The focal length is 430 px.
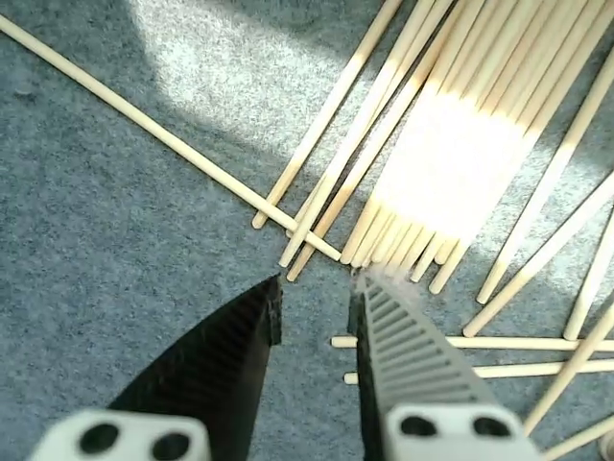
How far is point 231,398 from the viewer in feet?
0.284

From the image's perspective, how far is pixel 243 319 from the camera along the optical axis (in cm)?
11.3

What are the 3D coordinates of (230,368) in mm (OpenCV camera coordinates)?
(-17, 31, 95)

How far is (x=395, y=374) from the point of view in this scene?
8.9 centimetres

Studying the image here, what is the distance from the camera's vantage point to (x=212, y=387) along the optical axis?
0.088 meters

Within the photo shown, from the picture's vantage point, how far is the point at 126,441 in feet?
0.230

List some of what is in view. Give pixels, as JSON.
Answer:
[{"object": "grey carpet", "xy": [116, 241]}]

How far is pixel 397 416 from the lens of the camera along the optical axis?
7.5 centimetres

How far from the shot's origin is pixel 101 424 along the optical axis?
7.3cm

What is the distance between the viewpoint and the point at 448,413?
0.249ft

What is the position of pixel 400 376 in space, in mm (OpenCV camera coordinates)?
(19, 30, 88)
